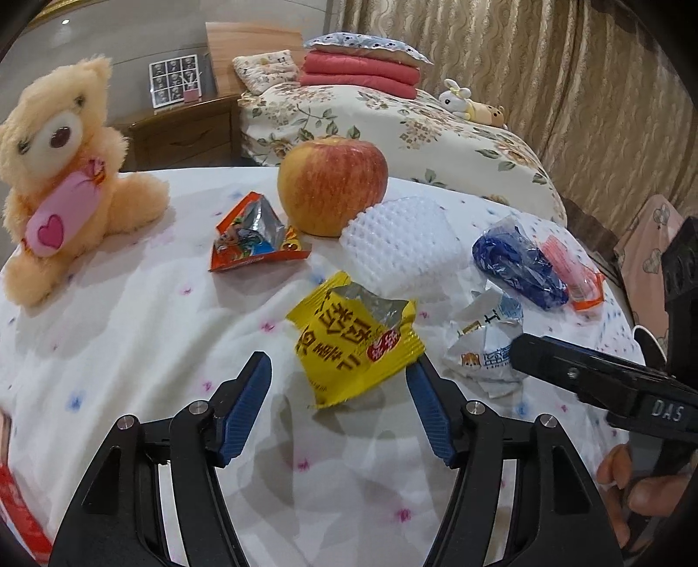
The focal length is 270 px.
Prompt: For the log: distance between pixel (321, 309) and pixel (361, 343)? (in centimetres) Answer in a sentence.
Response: distance from pixel (321, 309) to pixel (361, 343) is roughly 2.2 cm

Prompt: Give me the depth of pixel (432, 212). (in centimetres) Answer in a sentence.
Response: Pixel (432, 212) lies at roughly 17.4 cm from the camera.

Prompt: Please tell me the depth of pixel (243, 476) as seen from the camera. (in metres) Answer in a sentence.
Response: The distance from the camera to pixel (243, 476) is 0.097 m.

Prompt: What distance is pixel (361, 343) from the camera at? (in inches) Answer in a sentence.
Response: Along the camera's viewing axis, pixel (361, 343) is 4.3 in out.

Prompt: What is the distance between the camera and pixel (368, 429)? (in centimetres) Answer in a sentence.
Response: The distance between the lens and pixel (368, 429) is 12.0 cm.

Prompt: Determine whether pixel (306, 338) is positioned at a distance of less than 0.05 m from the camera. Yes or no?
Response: No.

